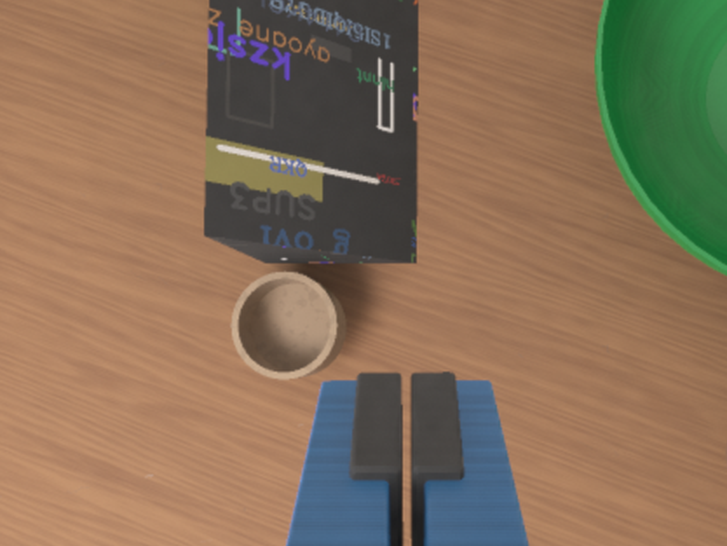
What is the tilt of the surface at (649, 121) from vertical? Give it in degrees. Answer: 57 deg
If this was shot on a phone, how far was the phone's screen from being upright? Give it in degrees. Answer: 80 deg
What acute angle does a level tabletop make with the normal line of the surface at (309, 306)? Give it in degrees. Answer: 90 deg
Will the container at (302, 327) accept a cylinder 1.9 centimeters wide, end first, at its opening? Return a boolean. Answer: true
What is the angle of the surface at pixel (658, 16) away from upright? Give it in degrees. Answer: 54 deg
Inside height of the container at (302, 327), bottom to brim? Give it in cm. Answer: 1.9 centimeters
